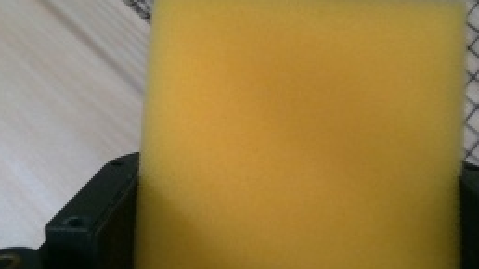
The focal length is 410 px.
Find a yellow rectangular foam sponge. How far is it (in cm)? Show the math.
Position in the image: (296, 242)
Opposite edges: (140, 175), (457, 182)
Apparent size = √((457 − 140)² + (182 − 175)²) = 317 px
Actual size ≈ 6.5 cm
Depth = focal length × actual size ÷ apparent size = 410 × 6.5 ÷ 317 = 8.4 cm
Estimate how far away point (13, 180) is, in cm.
22.8
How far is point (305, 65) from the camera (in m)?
0.08
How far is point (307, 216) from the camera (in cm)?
8.0
